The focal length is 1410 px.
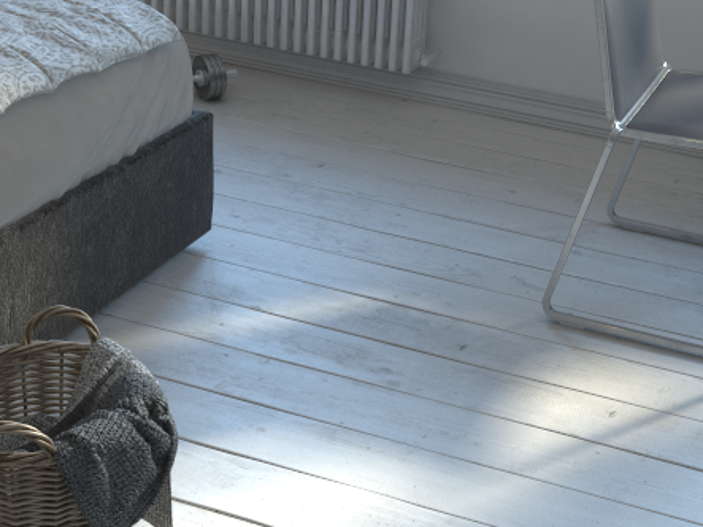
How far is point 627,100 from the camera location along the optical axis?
2845mm

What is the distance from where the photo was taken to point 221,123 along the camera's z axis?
3903 mm

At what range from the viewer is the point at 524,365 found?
2792 millimetres

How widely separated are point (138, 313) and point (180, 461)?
0.53 metres

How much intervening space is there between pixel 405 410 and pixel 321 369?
209 millimetres

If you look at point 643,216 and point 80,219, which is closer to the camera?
point 80,219

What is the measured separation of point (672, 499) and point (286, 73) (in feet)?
7.38

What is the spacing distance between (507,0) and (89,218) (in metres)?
1.68

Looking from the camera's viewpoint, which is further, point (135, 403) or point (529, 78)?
point (529, 78)

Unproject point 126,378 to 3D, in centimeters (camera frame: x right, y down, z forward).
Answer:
(-33, 17, 212)

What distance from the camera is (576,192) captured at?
141 inches

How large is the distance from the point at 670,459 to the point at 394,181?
1299 mm

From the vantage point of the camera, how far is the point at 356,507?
93.0 inches

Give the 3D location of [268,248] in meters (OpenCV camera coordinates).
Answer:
(-0.18, -0.04, 3.21)

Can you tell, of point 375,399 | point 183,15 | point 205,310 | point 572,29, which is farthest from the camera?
point 183,15

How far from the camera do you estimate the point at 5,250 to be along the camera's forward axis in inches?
98.5

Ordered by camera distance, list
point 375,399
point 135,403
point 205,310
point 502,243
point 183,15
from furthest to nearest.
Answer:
point 183,15, point 502,243, point 205,310, point 375,399, point 135,403

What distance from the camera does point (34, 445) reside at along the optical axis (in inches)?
85.6

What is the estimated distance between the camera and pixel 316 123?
12.9 ft

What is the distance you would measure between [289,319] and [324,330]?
8 centimetres

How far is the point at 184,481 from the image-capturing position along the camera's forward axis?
241 cm

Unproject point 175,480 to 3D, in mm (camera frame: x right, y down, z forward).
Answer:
(-289, 357, 2416)

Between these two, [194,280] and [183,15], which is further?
[183,15]
